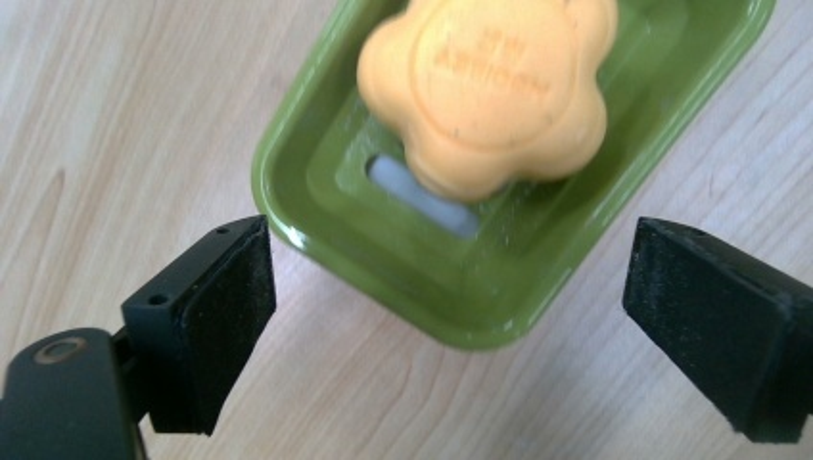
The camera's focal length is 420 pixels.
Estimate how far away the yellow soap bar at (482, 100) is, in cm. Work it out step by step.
Real size ≈ 5.8 cm
Opposite edges: (365, 100), (603, 100)
Apparent size = 603 − 365 = 238 px
Depth = focal length × real size ÷ apparent size = 420 × 5.8 ÷ 238 = 10.2 cm
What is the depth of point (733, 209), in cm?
14.1
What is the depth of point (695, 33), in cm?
10.9
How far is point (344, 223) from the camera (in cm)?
13.3
